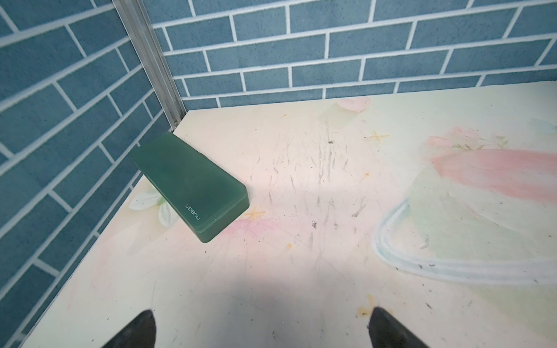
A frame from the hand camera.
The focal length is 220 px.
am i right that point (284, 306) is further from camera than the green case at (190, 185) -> No.
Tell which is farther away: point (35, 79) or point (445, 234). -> Point (35, 79).
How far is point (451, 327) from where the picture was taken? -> 15.3 centimeters.
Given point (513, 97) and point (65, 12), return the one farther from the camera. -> Point (513, 97).
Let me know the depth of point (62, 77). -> 26.1 centimeters.
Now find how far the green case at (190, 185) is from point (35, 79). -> 21.0 centimeters.
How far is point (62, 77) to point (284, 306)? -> 36.4 centimeters.
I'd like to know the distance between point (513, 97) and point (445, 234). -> 27.5 centimeters.
